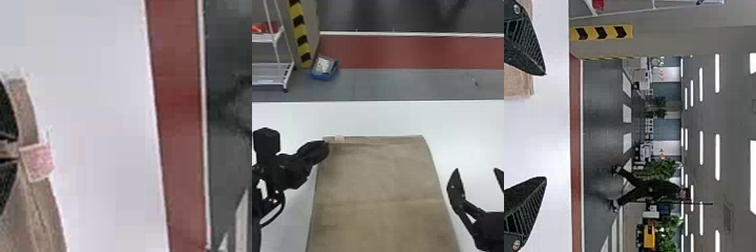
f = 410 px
### Let me know whether the small pink tag located at [36, 161] is farther from the camera than 400 mm.
No

### how far is the small pink tag located at [36, 161] from the point at [94, 243] in real life
123 mm

### Determine whether the point at [94, 243] is positioned at a distance of less than 730 mm from the camera.
Yes

### Tell me how far into the scene the point at [198, 137] sits, measured from the camera.
3119 mm

